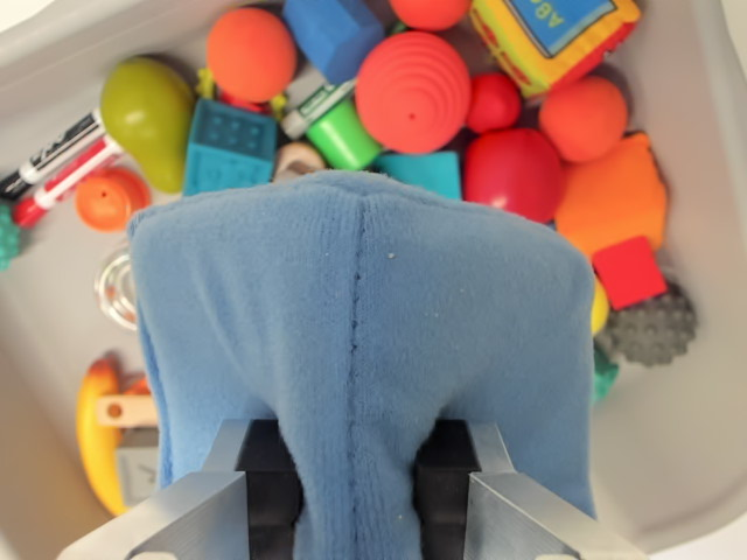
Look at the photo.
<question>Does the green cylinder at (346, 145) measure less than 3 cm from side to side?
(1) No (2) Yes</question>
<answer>(1)</answer>
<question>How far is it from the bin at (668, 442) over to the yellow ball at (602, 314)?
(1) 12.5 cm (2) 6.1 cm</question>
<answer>(1)</answer>
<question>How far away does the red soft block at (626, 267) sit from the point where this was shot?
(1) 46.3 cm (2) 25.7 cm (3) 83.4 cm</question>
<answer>(1)</answer>
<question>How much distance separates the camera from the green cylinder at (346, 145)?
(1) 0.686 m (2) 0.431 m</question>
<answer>(2)</answer>
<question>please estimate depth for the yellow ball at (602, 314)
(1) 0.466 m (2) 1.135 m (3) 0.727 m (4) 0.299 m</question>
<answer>(1)</answer>
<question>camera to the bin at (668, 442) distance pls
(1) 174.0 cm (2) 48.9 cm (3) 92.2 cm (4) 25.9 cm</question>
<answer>(2)</answer>
